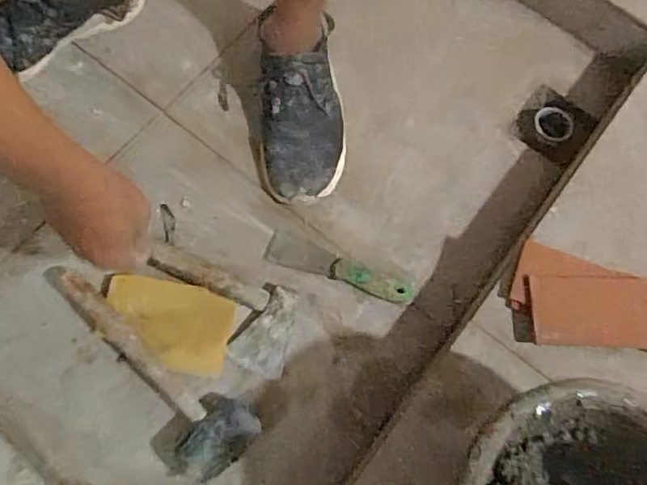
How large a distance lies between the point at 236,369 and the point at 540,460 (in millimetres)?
344

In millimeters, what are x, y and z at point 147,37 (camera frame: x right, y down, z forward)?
(-252, -294, 816)

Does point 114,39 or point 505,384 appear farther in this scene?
point 114,39

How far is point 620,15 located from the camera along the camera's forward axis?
76.9 centimetres

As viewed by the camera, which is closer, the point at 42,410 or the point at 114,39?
the point at 42,410

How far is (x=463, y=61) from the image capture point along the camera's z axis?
83.5 cm

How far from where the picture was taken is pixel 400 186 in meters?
0.78

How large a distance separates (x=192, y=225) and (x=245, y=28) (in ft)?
1.01

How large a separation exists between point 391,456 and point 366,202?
324mm

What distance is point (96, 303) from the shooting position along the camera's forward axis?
64.9 centimetres

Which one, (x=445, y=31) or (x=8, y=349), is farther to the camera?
(x=445, y=31)

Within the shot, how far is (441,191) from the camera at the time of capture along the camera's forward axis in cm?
76.2

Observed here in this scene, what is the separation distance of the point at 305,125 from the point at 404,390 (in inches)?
13.74

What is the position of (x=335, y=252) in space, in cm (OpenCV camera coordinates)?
(1.5, 1.3, 73.6)

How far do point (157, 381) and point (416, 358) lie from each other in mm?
300

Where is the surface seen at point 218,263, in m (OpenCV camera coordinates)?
(-0.130, 0.027, 0.707)

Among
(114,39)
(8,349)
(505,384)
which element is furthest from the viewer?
(114,39)

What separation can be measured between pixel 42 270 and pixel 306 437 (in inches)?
14.78

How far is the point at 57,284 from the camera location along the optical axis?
682 mm

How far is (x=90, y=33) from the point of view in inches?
30.74

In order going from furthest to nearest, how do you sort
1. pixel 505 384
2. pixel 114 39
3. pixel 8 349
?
pixel 114 39 > pixel 8 349 > pixel 505 384

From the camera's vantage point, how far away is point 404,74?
84.6cm

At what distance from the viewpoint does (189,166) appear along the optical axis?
30.23 inches
